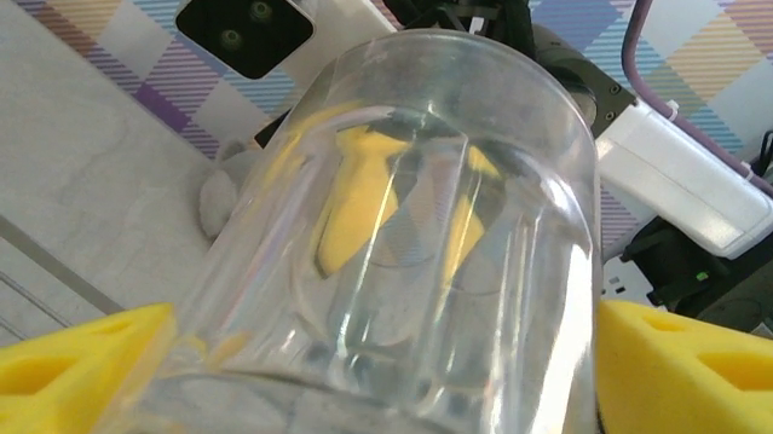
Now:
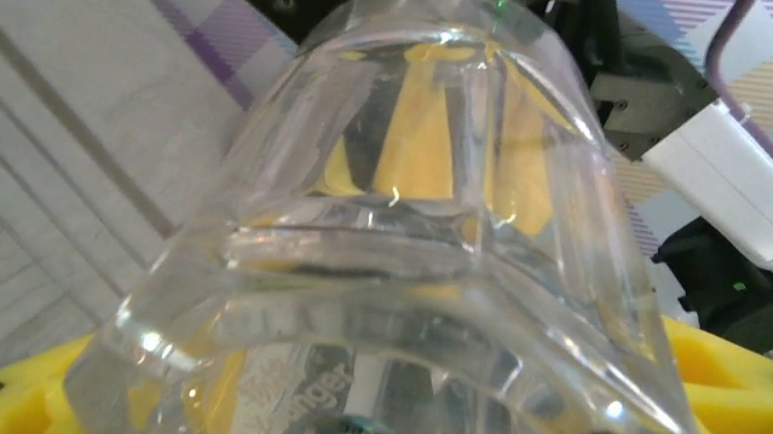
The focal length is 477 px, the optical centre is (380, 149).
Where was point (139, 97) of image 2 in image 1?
[92, 169]
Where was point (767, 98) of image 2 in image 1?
[710, 63]
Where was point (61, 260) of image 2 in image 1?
hidden
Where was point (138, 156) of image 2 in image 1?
[99, 232]
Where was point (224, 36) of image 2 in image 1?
[173, 84]
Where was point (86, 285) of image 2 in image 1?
hidden
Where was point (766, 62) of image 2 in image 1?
[703, 29]
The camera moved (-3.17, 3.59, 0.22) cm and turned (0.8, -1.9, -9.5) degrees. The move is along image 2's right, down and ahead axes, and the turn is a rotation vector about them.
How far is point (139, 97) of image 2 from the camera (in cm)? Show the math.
Match in image 1: (92, 169)
Lens distortion: small
With the camera's turn undone = (92, 169) rotated by (-0.8, 1.9, 9.5) degrees = (113, 130)
Parallax in y = 130 − 97 = 33 px
Pixels from centre = 130 − 149 = -19 px
Depth = (focal length × move down − pixels from centre × move ahead) ÷ parallax = (477 × 3.59 − (-19) × 0.22) ÷ 33 = (1712.43 − (-4.18)) ÷ 33 = 1716.61 ÷ 33 = 52.0 cm
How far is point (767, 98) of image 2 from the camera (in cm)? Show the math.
Match in image 1: (710, 63)
Lens distortion: small
With the camera's turn undone = (710, 63) rotated by (-0.8, 1.9, 9.5) degrees = (743, 126)
Parallax in y = 126 − 98 = 28 px
Pixels from centre = 126 − 149 = -23 px
Depth = (focal length × move down − pixels from centre × move ahead) ÷ parallax = (477 × 3.59 − (-23) × 0.22) ÷ 28 = (1712.43 − (-5.06)) ÷ 28 = 1717.49 ÷ 28 = 61.3 cm
